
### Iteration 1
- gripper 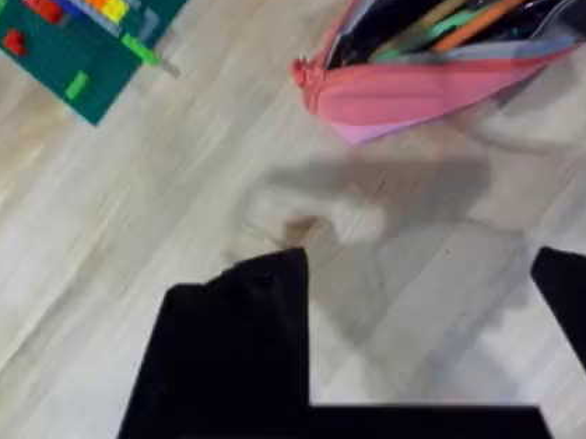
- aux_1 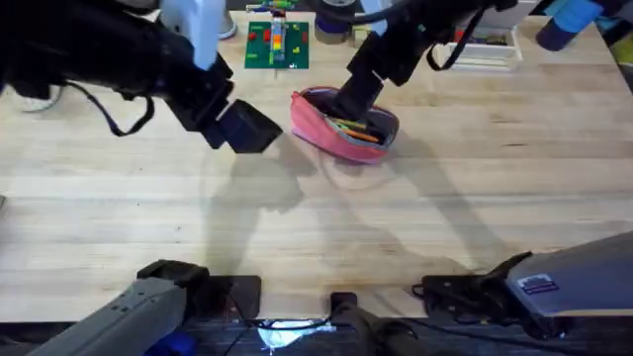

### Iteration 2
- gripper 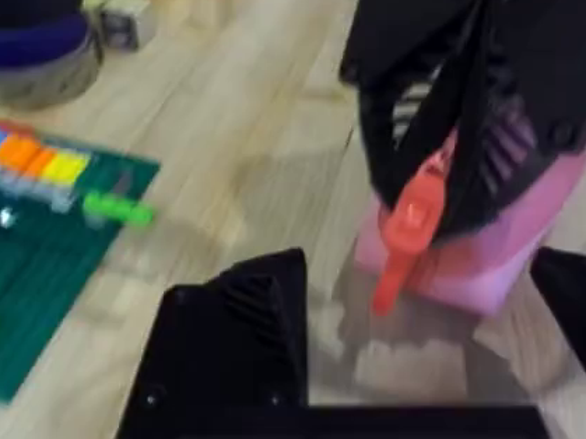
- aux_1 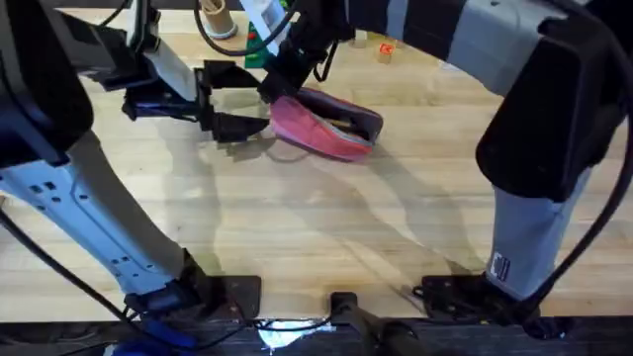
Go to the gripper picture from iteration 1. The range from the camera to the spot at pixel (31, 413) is 17.8in.
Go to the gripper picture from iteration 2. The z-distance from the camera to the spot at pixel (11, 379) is 9.0in.
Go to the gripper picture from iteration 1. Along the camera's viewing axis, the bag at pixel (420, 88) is 13.3in out.
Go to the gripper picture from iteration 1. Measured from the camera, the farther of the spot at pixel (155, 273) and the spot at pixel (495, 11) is the spot at pixel (155, 273).
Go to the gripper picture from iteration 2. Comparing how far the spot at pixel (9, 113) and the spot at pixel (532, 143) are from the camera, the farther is the spot at pixel (9, 113).
